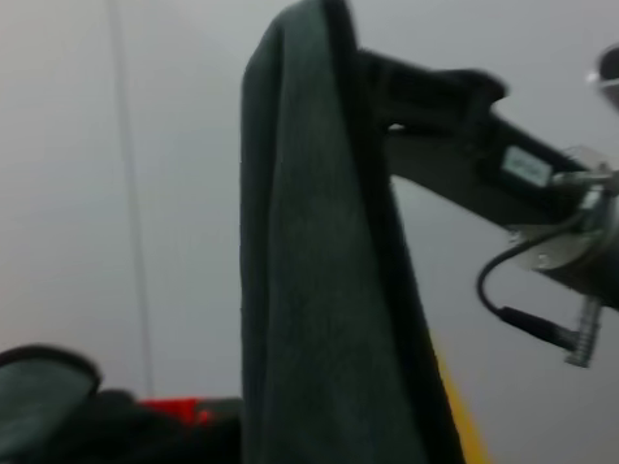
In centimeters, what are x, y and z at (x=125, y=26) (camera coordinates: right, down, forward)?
(-14.5, -16.2, 61.9)

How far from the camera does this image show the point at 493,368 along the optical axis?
83.2 cm

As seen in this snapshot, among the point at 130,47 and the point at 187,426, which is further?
the point at 130,47

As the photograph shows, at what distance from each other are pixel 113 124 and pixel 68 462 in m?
0.298

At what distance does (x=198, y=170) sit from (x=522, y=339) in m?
0.386

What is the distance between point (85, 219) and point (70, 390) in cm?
16.3

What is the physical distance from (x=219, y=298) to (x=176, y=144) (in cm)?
12.8

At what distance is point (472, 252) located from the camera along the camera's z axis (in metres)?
0.849

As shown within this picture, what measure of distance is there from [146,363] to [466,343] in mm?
398

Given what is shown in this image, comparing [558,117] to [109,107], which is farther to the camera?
[558,117]

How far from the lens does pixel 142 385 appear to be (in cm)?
56.1

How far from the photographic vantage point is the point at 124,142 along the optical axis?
591 mm

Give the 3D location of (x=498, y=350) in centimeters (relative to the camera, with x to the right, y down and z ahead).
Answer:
(19.4, 12.2, 83.0)

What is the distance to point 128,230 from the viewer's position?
578 millimetres

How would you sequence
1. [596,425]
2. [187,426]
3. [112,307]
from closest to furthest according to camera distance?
[187,426] → [112,307] → [596,425]

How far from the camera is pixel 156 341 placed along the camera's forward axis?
22.76 inches

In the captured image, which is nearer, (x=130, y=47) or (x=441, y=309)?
(x=130, y=47)

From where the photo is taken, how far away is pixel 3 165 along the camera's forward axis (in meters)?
0.515

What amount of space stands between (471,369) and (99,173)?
18.17 inches

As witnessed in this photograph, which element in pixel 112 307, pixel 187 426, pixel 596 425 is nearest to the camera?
pixel 187 426

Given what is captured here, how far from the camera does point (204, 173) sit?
647mm

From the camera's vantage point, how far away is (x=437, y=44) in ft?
2.910

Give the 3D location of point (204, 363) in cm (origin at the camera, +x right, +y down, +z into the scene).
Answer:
(-8.1, 10.2, 61.0)
